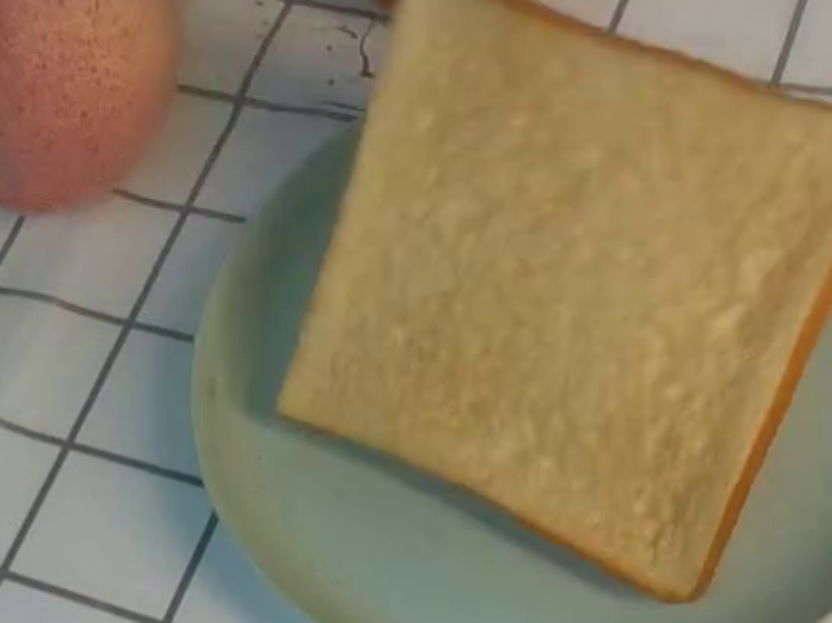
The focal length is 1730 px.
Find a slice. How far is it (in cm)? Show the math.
Location: (609, 207)
Edges: (341, 209), (799, 369)
Apparent span = √((799 - 341)² + (369 - 209)²) = 485 px
Actual span ≈ 11.6 cm
Depth = focal length · actual span / apparent span = 1730 · 11.6 / 485 = 41.4 cm
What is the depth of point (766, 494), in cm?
41.2
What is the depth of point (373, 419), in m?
0.418
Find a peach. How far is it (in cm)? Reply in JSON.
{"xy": [39, 39], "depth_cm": 44.6}
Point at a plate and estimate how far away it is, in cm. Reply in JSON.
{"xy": [446, 593], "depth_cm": 41.7}
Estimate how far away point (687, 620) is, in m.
0.401
